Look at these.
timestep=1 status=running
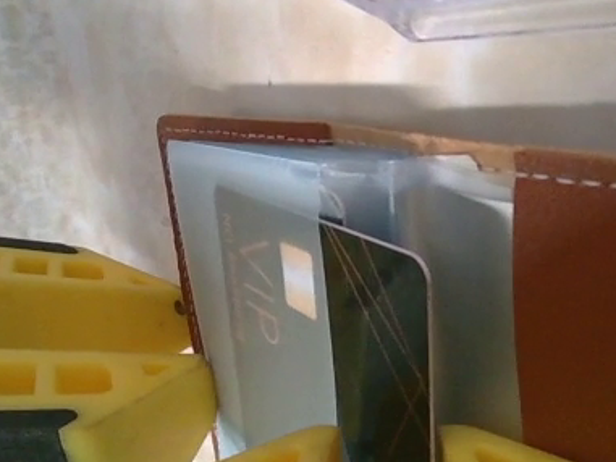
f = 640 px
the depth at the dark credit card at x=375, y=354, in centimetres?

9.0 cm

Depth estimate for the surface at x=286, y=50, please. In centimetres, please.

11.8 cm

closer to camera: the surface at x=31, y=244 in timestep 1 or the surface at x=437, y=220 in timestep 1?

the surface at x=437, y=220 in timestep 1

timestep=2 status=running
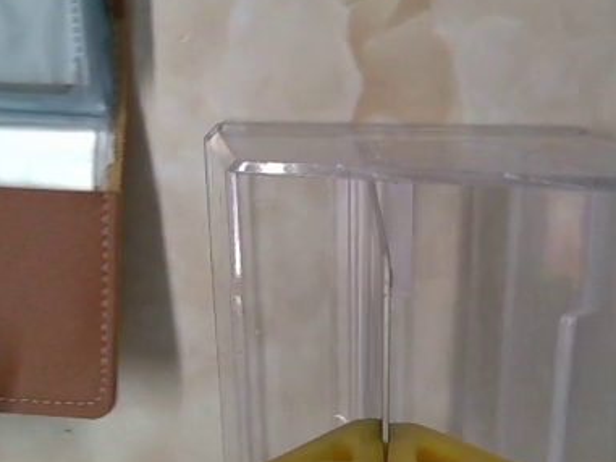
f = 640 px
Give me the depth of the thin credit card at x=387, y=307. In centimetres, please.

17.2 cm

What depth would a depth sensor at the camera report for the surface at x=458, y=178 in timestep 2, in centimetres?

15.8 cm

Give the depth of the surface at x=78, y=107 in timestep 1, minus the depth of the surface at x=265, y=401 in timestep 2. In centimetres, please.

5.0 cm

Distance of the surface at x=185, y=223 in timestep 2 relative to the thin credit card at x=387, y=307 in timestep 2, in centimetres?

5.8 cm

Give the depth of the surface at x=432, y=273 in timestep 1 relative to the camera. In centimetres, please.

9.0 cm

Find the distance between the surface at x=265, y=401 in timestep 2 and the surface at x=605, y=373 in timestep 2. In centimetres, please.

9.6 cm

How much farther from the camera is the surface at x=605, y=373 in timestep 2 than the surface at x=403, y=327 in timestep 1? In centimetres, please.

8.3 cm

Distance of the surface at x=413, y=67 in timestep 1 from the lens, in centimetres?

9.1 cm

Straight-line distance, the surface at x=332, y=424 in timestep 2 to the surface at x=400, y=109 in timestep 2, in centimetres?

9.1 cm

